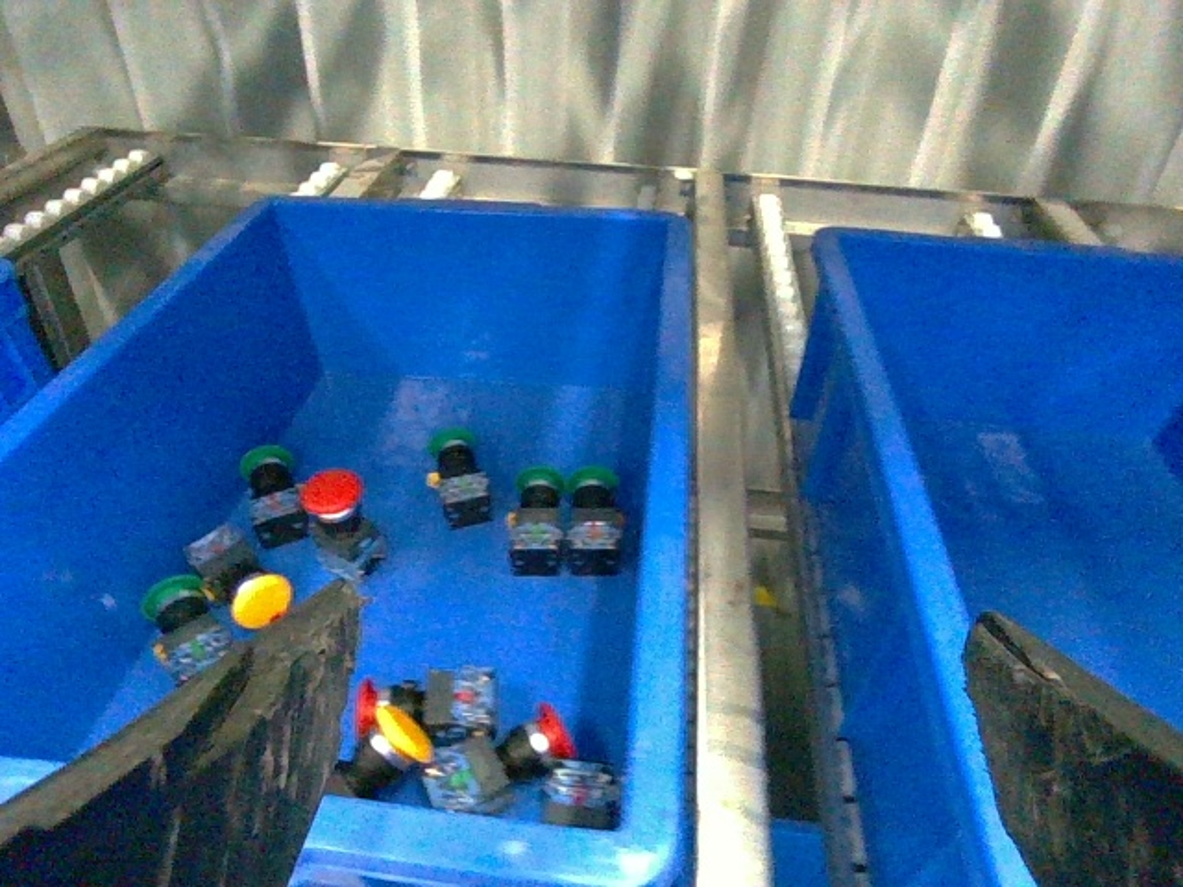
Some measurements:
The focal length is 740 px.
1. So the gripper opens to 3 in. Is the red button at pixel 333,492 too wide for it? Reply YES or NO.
NO
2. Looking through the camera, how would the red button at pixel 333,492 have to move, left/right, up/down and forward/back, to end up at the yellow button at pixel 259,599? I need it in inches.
1.3 left; 2.6 down; 1.6 back
